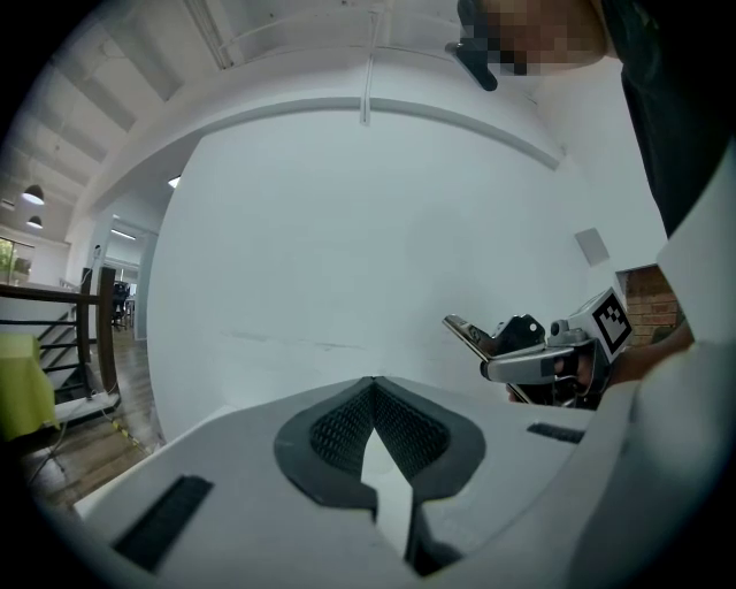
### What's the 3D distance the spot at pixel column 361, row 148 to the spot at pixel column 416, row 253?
roughly 0.507 meters

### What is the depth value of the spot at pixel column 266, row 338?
I'd say 0.519 meters.

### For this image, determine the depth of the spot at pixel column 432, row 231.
It's roughly 0.576 meters from the lens.

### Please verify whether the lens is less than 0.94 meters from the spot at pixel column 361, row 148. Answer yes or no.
Yes.

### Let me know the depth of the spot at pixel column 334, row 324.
That's 0.532 meters.

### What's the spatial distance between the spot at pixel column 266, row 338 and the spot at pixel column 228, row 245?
My estimate is 0.386 meters.

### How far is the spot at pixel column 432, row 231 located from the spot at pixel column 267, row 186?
0.663 meters or so.

